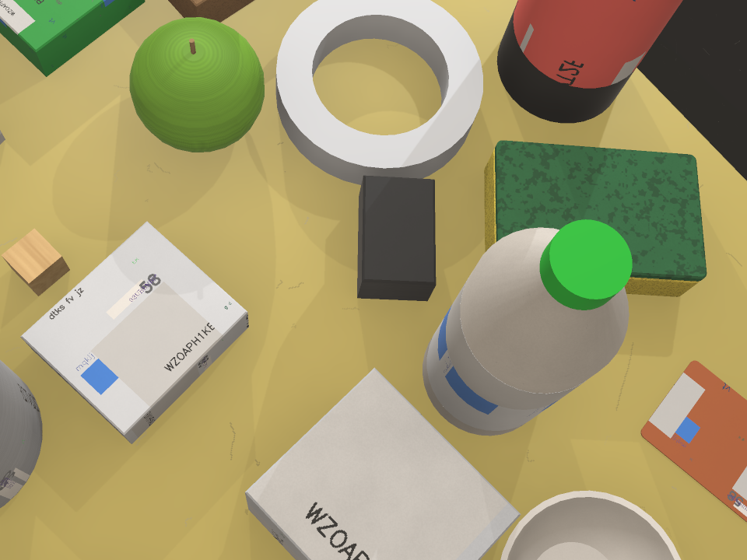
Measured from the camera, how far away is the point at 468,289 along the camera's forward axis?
1.250 ft

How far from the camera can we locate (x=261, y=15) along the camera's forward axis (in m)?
0.552

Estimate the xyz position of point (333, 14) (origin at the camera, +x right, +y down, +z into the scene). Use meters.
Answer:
(-0.022, -0.149, 0.529)

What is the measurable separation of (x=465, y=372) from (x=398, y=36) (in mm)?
230

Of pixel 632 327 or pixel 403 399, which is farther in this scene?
pixel 632 327

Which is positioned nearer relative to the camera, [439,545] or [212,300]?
[439,545]

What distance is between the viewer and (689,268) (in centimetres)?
49.1

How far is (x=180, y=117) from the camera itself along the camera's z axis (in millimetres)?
470

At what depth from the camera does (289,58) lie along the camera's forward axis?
0.517m

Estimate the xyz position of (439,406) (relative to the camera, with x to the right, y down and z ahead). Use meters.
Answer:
(0.033, 0.064, 0.479)

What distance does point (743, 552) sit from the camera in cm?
47.9

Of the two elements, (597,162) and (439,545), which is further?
(597,162)

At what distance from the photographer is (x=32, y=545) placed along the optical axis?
1.461ft

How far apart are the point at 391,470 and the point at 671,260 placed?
0.647 ft

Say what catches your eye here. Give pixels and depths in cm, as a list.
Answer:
- block [36,262]: 46.9 cm
- box [378,488]: 39.4 cm

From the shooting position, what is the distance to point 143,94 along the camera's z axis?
0.473 m

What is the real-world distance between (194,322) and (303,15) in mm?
188

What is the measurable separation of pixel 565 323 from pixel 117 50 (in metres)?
0.320
